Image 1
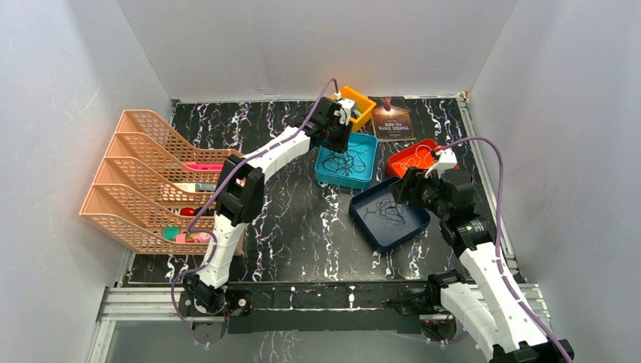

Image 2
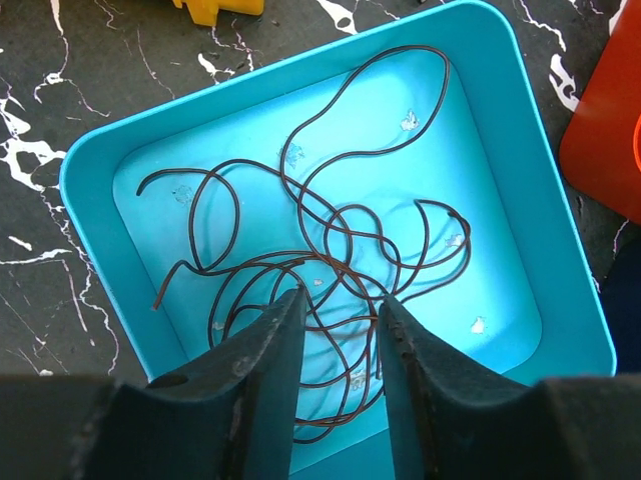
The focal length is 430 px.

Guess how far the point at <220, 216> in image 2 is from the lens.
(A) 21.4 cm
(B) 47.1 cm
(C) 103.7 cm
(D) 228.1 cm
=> (A) 21.4 cm
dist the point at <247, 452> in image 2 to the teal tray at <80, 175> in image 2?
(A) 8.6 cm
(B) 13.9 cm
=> (B) 13.9 cm
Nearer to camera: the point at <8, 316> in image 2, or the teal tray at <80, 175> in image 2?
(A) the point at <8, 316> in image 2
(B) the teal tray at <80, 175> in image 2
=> (B) the teal tray at <80, 175> in image 2
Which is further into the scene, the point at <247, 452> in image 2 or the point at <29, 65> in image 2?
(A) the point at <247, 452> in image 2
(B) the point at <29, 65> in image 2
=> (B) the point at <29, 65> in image 2
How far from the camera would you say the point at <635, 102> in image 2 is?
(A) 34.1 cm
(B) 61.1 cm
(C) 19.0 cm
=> (C) 19.0 cm
